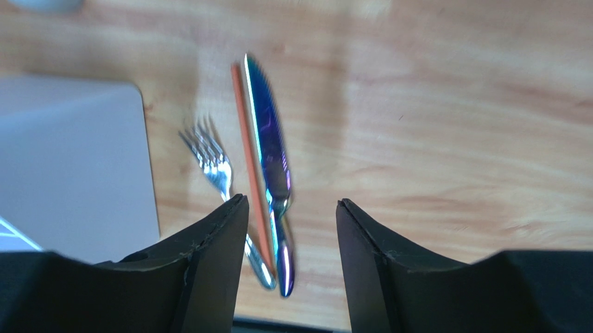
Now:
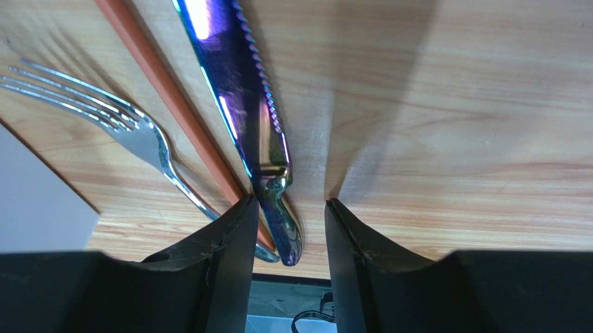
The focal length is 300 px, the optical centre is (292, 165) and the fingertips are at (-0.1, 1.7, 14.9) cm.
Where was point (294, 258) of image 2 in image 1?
[289, 285]
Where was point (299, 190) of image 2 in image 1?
[296, 216]
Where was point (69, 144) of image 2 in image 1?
[175, 176]
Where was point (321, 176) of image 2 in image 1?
[308, 205]
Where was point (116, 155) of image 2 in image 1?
[198, 185]
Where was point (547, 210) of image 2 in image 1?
[438, 235]
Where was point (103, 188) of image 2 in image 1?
[176, 211]
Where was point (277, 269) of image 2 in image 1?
[270, 311]
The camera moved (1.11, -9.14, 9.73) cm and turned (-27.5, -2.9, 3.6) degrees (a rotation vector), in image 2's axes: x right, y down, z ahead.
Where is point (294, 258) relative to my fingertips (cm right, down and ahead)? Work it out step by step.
Match in image 1: (289, 285)
Lens distortion: small
With the camera's turn undone = (289, 285) rotated by (27.5, 2.9, -3.6) degrees = (307, 135)
Disparity in y = 135 - 258 = -123 px
Pixels from centre = 135 - 165 = -30 px
Depth = (focal length * move down - pixels from centre * move ahead) / disparity = (300 * (-9.14) - (-30) * 9.73) / (-123) = (-2742 - (-291.9)) / (-123) = -2450.1 / (-123) = 19.9 cm
Right of the camera = (x - centre x) * depth / focal length = (294 - 292) * 19.9 / 300 = 0.1 cm
Down from the camera = (y - centre y) * depth / focal length = (258 - 165) * 19.9 / 300 = 6.2 cm
From the fingertips = (right, down, depth) - fingertips = (0.1, 6.2, 19.9) - (-0.1, 1.7, 14.9) = (0.2, 4.5, 5.0) cm
Between the fingers? no
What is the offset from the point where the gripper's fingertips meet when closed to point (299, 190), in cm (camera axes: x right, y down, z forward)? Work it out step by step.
Match in image 1: (296, 216)
Lens distortion: small
With the camera's turn undone = (296, 216) rotated by (27.5, 2.9, -3.6) degrees = (311, 68)
Disparity in y = 68 - 190 = -122 px
Pixels from centre = 68 - 165 = -97 px
Depth = (focal length * move down - pixels from centre * move ahead) / disparity = (300 * (-9.14) - (-97) * 9.73) / (-122) = (-2742 - (-943.81)) / (-122) = -1798.19 / (-122) = 14.7 cm
Right of the camera = (x - centre x) * depth / focal length = (299 - 292) * 14.7 / 300 = 0.3 cm
Down from the camera = (y - centre y) * depth / focal length = (190 - 165) * 14.7 / 300 = 1.2 cm
From the fingertips = (right, down, depth) - fingertips = (0.3, 1.2, 14.7) - (-0.1, 1.7, 14.9) = (0.4, -0.5, -0.2) cm
Between the fingers? yes
